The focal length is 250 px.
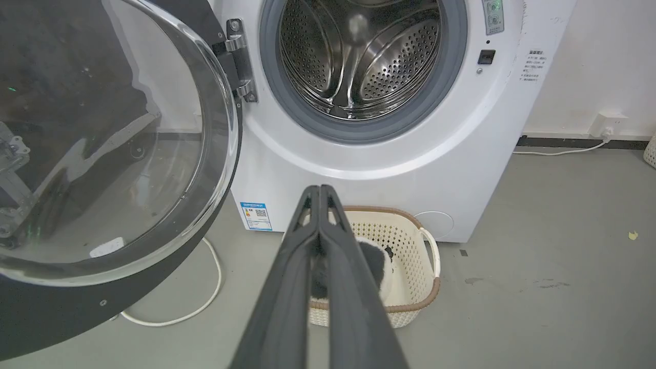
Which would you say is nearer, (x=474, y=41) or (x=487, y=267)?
(x=474, y=41)

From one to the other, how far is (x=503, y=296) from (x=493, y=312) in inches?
2.12

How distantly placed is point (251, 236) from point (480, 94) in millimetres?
656

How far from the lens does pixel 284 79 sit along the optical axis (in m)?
0.462

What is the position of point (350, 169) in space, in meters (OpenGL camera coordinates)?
(0.054, 0.018, -0.558)

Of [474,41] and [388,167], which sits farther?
[388,167]

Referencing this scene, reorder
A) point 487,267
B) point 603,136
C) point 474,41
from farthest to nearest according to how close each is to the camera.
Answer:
point 603,136 > point 487,267 > point 474,41

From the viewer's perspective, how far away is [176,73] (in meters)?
0.295

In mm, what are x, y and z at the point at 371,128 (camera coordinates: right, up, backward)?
(90, 99, -506)

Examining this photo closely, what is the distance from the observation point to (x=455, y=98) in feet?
1.444

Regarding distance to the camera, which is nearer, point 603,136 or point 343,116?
point 343,116

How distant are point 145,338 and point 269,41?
0.669m

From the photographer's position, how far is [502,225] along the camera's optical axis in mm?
727

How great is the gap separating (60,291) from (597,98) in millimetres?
1501

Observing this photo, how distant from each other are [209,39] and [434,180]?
48.2 cm

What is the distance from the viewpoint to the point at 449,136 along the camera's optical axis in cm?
48.0

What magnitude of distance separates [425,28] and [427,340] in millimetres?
590

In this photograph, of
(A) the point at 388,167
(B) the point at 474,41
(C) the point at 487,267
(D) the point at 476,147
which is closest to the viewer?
(B) the point at 474,41

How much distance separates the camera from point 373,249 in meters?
0.535

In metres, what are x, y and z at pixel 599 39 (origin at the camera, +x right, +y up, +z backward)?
(0.897, 0.457, -0.760)

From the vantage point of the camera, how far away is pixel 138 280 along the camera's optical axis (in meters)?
0.338

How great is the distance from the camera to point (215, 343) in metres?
0.521

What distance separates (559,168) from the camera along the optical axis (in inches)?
35.65
